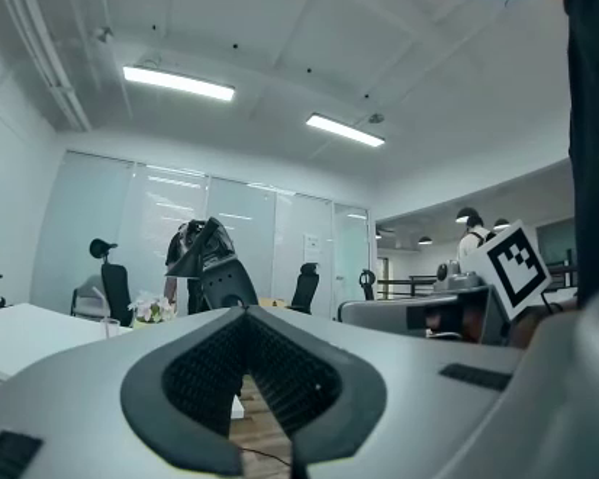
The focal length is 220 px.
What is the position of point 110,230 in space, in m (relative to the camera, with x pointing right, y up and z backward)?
(-2.367, 0.034, -2.139)

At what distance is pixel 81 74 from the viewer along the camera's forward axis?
1.53 meters

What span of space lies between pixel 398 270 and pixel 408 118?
3.37 m

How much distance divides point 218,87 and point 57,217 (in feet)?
8.79

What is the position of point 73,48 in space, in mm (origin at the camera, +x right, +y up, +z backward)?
(-2698, 2352, -1118)

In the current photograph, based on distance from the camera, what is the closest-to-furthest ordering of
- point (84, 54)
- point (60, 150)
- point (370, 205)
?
1. point (84, 54)
2. point (60, 150)
3. point (370, 205)

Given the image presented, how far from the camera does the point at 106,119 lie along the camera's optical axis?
2.09 metres

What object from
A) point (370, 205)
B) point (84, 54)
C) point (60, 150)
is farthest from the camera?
point (370, 205)

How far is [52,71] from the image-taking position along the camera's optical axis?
2.954ft

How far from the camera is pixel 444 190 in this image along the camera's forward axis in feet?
10.98

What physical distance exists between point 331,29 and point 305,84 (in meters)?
0.82

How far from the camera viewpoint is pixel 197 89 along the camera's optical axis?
5.764 feet

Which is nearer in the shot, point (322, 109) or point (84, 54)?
point (84, 54)

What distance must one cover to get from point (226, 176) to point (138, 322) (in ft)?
8.83

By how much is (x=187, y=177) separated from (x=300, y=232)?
1961 millimetres

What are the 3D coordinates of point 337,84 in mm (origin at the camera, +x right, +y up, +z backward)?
(688, 2286, -2890)

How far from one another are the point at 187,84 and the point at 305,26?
1626 mm

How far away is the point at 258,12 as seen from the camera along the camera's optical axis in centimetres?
166.2

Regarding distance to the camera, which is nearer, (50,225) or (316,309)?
(50,225)

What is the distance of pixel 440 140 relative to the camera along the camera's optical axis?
3.34 metres

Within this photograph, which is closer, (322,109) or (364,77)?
(364,77)

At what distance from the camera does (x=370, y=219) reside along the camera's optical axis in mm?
4501

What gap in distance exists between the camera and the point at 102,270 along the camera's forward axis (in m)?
1.19
